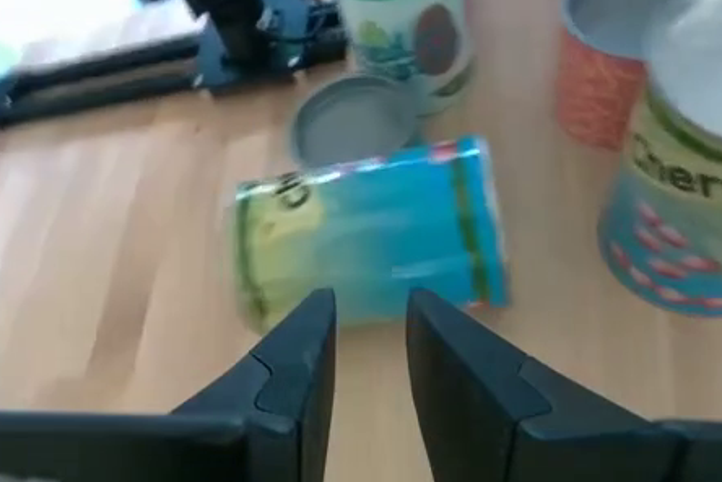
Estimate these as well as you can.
Suppose a coordinate system puts the low grey-topped can at (x=355, y=122) at a higher x than the orange can at (x=605, y=51). Toward which image side, left or right, does x increase? -> Left.
If a push sent the low grey-topped can at (x=355, y=122) sliding away from the orange can at (x=605, y=51), which direction would it head from the camera's viewpoint, left or right? -> Left.
